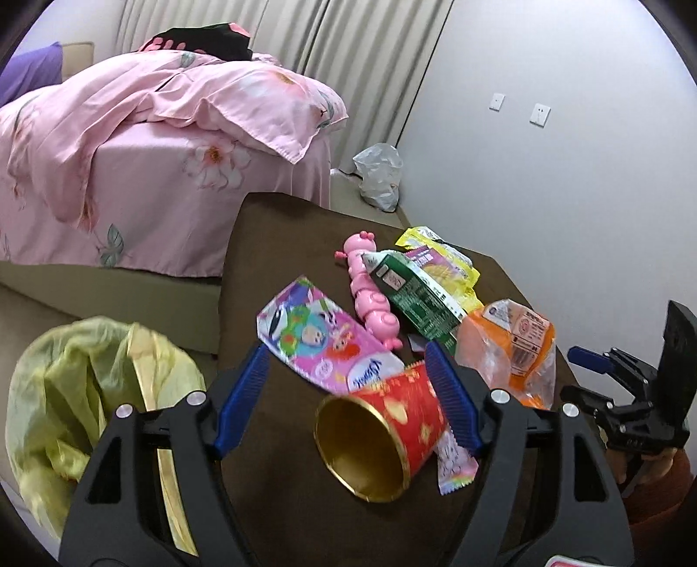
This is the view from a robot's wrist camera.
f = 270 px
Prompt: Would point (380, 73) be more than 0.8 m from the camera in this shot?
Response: yes

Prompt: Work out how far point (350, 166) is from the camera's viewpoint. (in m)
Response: That's 2.108 m.

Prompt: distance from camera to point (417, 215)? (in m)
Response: Roughly 1.597 m.

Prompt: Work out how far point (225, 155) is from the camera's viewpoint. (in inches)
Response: The camera is 12.9 in from point (225, 155).

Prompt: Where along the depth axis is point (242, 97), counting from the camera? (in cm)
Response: Around 28.3 cm.

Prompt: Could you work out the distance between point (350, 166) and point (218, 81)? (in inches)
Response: Somewhere around 76.6 in.

